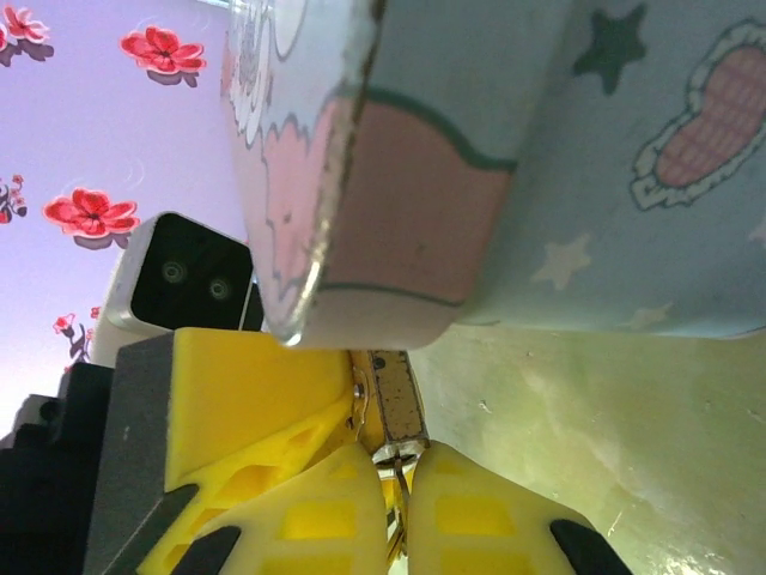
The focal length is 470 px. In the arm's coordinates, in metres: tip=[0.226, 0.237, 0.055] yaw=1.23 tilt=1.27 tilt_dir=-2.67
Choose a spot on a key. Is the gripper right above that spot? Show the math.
Key: pixel (394, 453)
Going straight down, the gripper lands at: (395, 471)
Error right in the picture ≈ 0.009 m
Error up in the picture ≈ 0.004 m
Picture right, in the arm's axes = (cos(yaw), sin(yaw)) = (cos(1.23), sin(1.23)) = (0.334, 0.942)
Picture up, in the arm's axes = (-sin(yaw), cos(yaw)) = (-0.942, 0.334)
Move = error right × picture right + error up × picture up = 0.009 × (0.334, 0.942) + 0.004 × (-0.942, 0.334) = (-0.001, 0.010) m
New position = tip + move = (0.226, 0.237) + (-0.001, 0.010) = (0.225, 0.247) m
Length of the move = √((-0.001)² + 0.010²) = 0.010 m
Lined up (within 0.02 m)? 0.010 < 0.02, so yes
